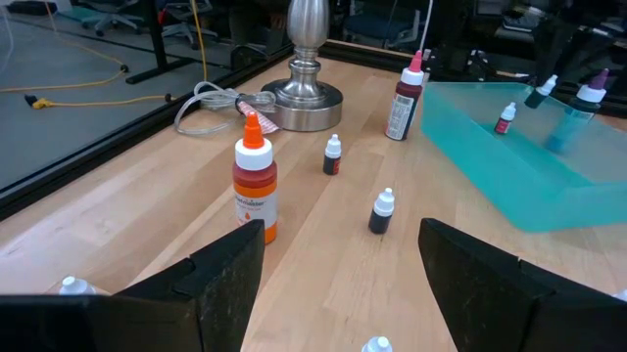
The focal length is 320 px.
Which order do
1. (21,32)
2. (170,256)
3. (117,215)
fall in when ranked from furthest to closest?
(21,32) → (117,215) → (170,256)

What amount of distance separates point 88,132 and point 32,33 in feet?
8.653

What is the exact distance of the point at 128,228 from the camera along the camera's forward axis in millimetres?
286

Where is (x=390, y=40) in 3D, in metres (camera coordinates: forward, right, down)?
(2.780, 0.653, -1.228)

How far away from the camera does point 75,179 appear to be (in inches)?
13.09

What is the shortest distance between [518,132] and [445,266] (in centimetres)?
53.8

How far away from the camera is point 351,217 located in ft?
1.059

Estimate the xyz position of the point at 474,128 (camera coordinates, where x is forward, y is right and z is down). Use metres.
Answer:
(0.373, 0.187, -0.061)

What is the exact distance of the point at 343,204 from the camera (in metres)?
0.339

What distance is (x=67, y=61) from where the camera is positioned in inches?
118.65

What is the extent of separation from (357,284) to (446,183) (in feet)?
0.634

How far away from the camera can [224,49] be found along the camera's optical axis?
3.574 meters

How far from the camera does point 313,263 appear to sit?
0.274m

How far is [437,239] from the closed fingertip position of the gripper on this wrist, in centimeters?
3.0

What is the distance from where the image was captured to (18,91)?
2429 millimetres

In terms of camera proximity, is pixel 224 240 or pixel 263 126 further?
pixel 263 126

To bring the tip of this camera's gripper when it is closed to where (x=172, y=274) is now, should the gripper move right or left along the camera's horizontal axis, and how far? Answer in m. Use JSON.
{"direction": "left", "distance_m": 0.040}

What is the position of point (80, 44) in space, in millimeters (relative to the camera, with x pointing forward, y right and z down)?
(3428, -2574, -1482)

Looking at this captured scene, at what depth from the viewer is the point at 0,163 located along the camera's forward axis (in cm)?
172.9

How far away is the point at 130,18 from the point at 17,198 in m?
4.235

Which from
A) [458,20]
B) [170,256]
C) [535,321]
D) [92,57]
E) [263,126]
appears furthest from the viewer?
[92,57]

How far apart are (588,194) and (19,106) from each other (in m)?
3.138

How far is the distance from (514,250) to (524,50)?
785 mm

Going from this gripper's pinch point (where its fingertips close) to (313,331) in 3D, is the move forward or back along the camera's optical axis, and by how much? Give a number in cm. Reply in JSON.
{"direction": "forward", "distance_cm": 11.6}

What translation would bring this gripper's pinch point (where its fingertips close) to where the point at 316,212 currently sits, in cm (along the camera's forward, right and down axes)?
(21.6, -0.9, 1.5)

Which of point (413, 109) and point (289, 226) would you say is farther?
point (413, 109)

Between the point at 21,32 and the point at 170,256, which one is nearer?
the point at 170,256
